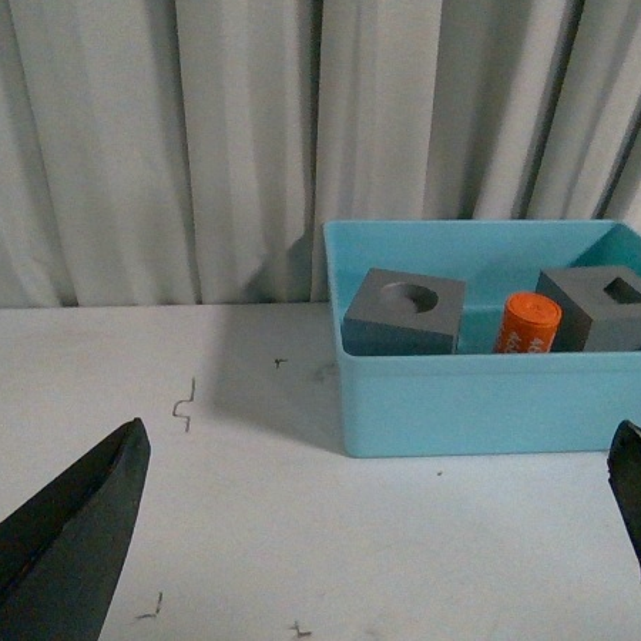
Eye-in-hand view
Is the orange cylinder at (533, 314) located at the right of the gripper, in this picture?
yes
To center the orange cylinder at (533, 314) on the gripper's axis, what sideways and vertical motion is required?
right: 0.164 m, then down: 0.160 m
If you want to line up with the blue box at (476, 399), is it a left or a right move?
right
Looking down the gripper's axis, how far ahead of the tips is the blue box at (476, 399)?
0.239 m
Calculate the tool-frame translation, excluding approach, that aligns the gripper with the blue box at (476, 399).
right: 0.106 m, then down: 0.189 m
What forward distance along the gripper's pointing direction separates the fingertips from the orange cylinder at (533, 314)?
0.309 m
